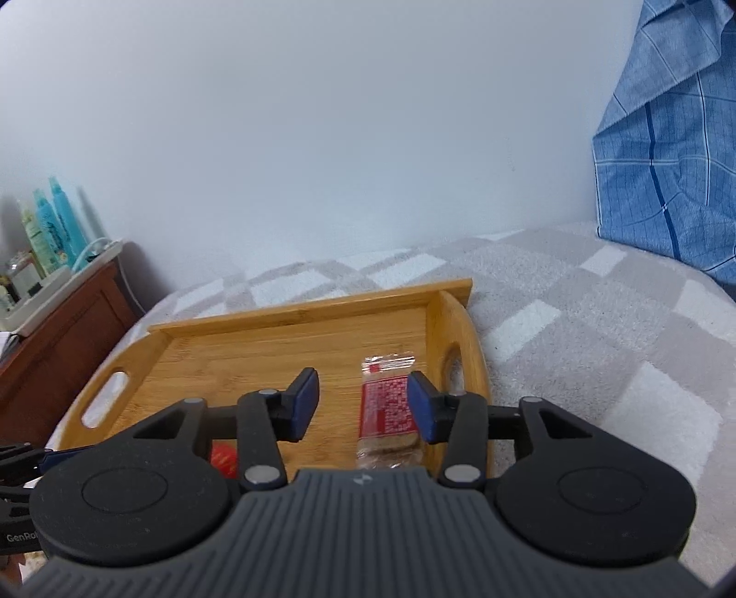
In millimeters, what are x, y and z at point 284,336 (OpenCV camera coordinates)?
(-73, 41, 310)

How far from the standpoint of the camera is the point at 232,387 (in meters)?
0.266

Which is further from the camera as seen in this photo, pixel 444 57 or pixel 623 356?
pixel 444 57

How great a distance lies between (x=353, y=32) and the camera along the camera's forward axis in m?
0.347

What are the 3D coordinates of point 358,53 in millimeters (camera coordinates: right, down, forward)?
(-7, -307, 364)

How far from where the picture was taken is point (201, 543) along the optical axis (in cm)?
3.8

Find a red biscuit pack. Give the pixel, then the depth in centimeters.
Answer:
[387, 410], 20.1 centimeters

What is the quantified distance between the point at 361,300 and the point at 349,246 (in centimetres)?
23.1

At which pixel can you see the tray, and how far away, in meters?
(258, 341), 0.314 meters

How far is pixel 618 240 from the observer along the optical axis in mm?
333

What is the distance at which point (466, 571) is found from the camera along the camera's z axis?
0.034m

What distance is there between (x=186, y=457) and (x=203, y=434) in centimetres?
1.7

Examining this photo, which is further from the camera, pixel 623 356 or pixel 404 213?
pixel 404 213

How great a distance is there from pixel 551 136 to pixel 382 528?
49.3 cm

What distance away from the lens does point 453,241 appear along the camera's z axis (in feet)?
1.488

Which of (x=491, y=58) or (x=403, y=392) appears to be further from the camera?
(x=491, y=58)

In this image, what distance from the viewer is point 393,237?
50.2 cm

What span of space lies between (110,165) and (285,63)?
387 mm

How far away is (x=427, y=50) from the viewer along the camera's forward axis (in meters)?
0.351
